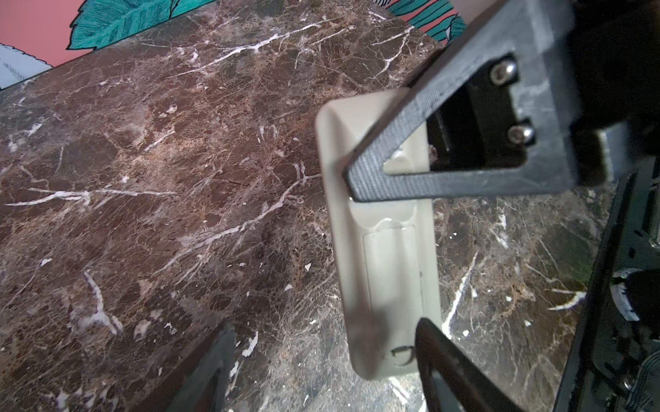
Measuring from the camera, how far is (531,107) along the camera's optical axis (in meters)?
0.08

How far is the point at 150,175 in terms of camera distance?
28.0cm

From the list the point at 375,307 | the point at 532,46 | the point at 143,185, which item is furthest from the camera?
the point at 143,185

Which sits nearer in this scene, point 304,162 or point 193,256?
point 193,256

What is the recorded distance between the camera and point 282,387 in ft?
0.68

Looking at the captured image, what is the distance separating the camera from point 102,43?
1.273ft

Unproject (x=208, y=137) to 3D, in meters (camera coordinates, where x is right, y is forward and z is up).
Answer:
(-0.153, 0.310, 0.076)

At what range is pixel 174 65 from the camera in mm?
360

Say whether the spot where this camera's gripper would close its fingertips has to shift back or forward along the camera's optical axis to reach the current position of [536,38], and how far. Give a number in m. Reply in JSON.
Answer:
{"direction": "back", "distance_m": 0.021}

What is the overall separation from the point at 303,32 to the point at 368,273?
0.45m

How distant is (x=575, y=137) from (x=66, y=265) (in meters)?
0.38

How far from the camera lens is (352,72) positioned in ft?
1.28

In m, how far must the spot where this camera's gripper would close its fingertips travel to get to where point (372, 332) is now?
0.03

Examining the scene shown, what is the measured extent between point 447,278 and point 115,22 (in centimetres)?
61.9

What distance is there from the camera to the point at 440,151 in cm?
12.4

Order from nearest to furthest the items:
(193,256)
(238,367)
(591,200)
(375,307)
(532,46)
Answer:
1. (532,46)
2. (375,307)
3. (238,367)
4. (193,256)
5. (591,200)

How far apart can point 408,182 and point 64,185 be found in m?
0.37

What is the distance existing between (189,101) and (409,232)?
1.170 ft

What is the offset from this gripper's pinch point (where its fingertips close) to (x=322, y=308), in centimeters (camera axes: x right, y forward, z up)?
(0.0, 14.3, -5.4)

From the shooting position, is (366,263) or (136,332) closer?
(366,263)

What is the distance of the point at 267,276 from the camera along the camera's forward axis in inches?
9.65

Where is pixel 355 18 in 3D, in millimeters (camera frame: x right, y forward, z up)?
(64, 457, 334)

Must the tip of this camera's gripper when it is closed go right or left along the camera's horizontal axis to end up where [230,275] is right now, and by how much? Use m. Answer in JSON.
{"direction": "left", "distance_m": 0.096}

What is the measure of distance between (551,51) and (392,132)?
0.05 meters

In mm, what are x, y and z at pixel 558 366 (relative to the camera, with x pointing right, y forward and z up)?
(239, 235, -159)

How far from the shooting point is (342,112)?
0.10 metres
